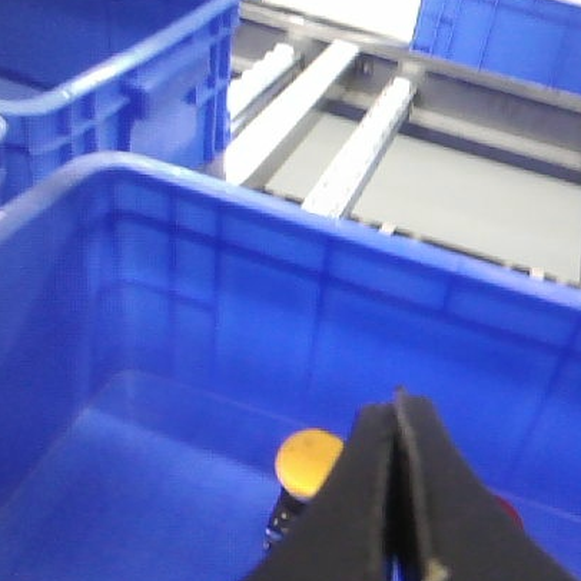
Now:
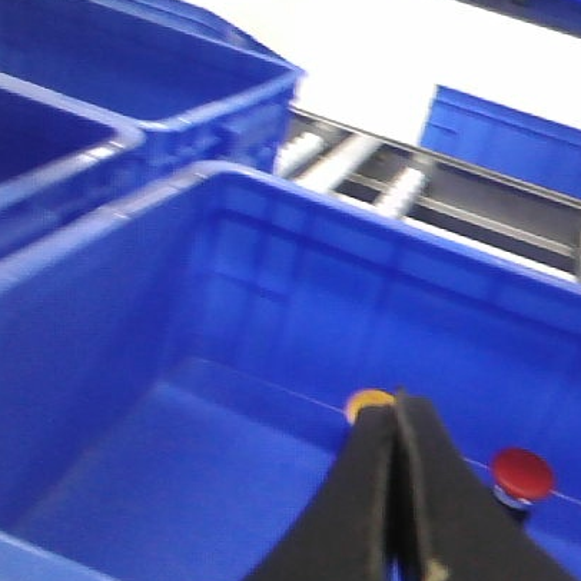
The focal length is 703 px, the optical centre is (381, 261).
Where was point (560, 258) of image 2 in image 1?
[568, 172]
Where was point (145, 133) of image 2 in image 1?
[13, 122]
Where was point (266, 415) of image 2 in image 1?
[203, 438]
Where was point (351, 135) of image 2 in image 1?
[327, 45]
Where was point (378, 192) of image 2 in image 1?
[364, 111]
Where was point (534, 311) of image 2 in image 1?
[500, 320]
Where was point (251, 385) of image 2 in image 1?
[187, 399]
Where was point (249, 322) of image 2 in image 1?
[175, 333]
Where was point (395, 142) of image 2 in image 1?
[379, 47]
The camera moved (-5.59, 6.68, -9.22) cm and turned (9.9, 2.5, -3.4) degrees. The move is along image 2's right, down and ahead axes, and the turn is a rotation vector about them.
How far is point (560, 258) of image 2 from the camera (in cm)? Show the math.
Same point in image 1: (568, 172)
Lens distortion: small
Without the rotation = (568, 172) rotated by (-9.9, -2.5, 3.4) degrees = (536, 304)
Shift in y = 304 - 258 = 46 px
Pixels from centre = 304 - 261 = 43 px
Depth = (focal length · move down - pixels from centre · move ahead) / shift = (703 · 6.68 - 43 · (-9.22)) / 46 = (4696.04 - (-396.46)) / 46 = 5092.5 / 46 = 110.7 cm
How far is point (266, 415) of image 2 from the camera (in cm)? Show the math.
Same point in image 1: (203, 438)
Lens distortion: small
Without the rotation = (203, 438) rotated by (-9.9, -2.5, 3.4) degrees = (143, 565)
Shift in y = 565 - 415 = 150 px
Pixels from centre = 565 - 261 = 304 px
Depth = (focal length · move down - pixels from centre · move ahead) / shift = (703 · 6.68 - 304 · (-9.22)) / 150 = (4696.04 - (-2802.88)) / 150 = 7498.92 / 150 = 50.0 cm
